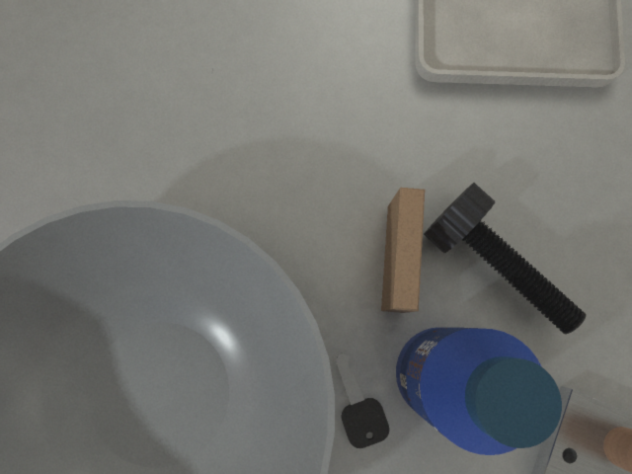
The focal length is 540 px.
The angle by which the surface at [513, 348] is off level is 61 degrees.
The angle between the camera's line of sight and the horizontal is 81 degrees.
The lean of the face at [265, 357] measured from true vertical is 47 degrees.
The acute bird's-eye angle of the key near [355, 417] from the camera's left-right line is 71 degrees.
